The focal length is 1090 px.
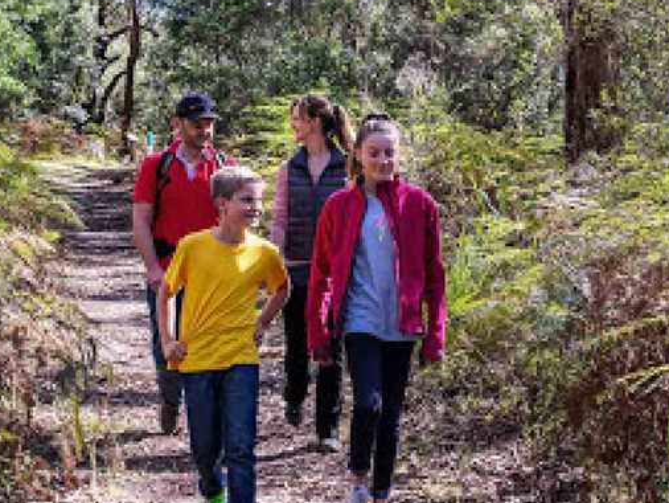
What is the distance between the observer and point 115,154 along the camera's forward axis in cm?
3751

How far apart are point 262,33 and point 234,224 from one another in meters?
20.2

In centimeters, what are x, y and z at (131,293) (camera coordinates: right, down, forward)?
(-235, 48, 1251)

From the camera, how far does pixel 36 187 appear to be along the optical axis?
13.1 m

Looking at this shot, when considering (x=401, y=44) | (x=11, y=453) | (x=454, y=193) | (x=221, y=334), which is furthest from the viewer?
(x=401, y=44)

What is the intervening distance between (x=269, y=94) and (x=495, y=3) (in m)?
8.40

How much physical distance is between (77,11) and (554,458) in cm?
3000

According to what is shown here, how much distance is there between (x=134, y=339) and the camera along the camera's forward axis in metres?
9.83

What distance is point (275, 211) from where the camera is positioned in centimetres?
649

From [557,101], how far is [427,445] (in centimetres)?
1035

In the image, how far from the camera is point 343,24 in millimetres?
21943

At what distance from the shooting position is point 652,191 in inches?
263

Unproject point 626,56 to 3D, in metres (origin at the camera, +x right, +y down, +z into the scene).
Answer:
(2.69, -1.80, 10.33)

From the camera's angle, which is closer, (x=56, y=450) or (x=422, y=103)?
(x=56, y=450)

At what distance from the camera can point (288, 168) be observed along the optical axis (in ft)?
21.1

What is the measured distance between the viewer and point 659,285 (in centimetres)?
530

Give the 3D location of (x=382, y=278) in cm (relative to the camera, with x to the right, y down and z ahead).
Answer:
(22, 12, 497)

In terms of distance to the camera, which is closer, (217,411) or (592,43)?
(217,411)

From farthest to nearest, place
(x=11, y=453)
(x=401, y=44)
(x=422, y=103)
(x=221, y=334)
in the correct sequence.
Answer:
(x=401, y=44), (x=422, y=103), (x=11, y=453), (x=221, y=334)

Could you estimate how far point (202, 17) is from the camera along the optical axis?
25.1 metres

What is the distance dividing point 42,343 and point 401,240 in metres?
2.62

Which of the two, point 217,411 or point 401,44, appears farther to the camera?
point 401,44

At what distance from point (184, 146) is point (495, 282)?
2.62m
